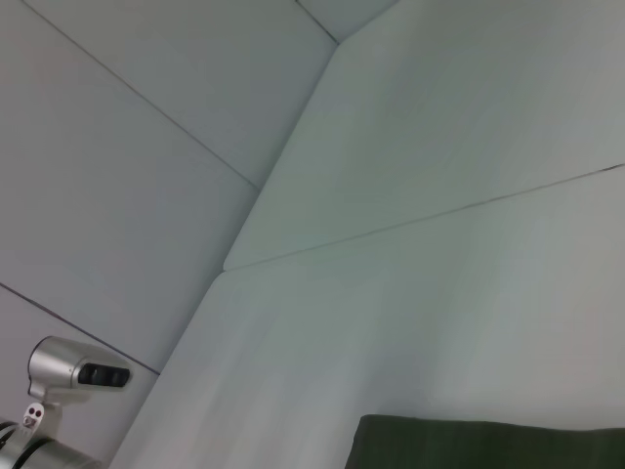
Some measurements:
Operator: Are the camera and pixel 527,325 separated by more than 0.3 metres? Answer yes or no.
Robot: Yes.
Operator: Are the camera and the shirt at 488,445 separated by more than 0.2 metres? Answer yes or no.
Robot: Yes.
Operator: Are the camera and pixel 406,53 separated by more than 1.9 metres? Answer yes or no.
Robot: No.
Operator: Are the camera and pixel 170,343 separated by more than 0.5 metres? Answer yes or no.
Robot: Yes.
Operator: Are the camera and pixel 73,61 separated by more than 0.5 metres? Answer yes or no.
Robot: Yes.
Operator: Are the camera and pixel 441,294 separated by more than 0.45 metres? Answer yes or no.
Robot: Yes.
Operator: How long would a straight line from the shirt at 488,445 to pixel 170,343 be?
Robot: 0.748 metres.
